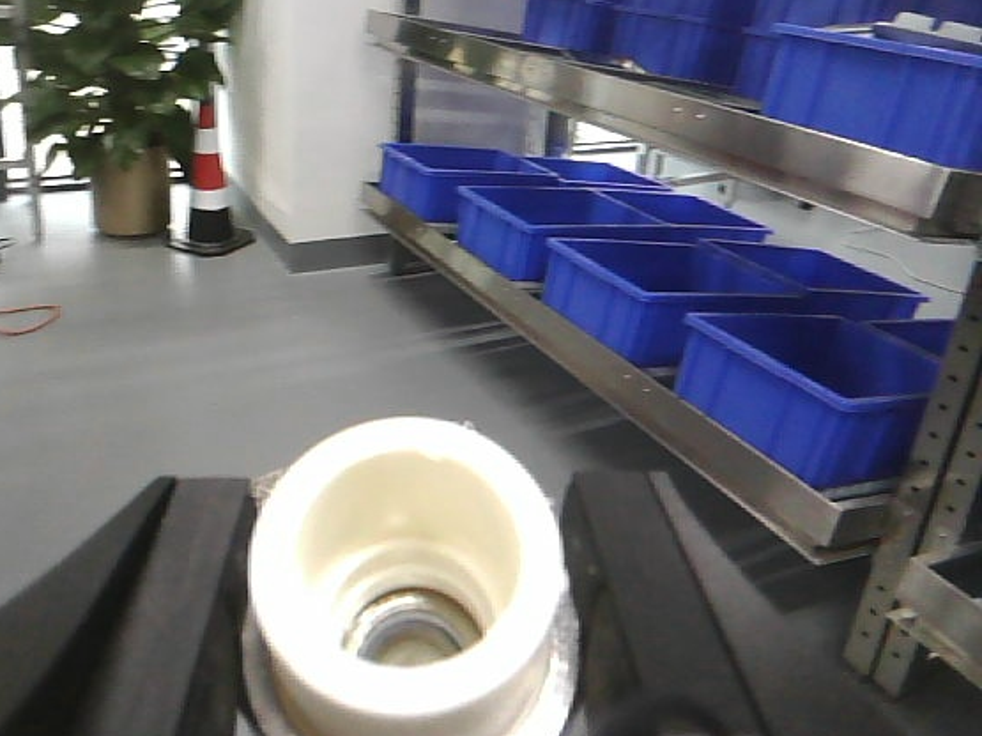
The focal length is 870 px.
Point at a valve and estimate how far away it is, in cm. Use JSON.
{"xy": [383, 467], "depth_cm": 11.7}
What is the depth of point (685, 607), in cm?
8.6
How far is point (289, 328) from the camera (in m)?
2.63
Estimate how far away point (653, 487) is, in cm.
10.6
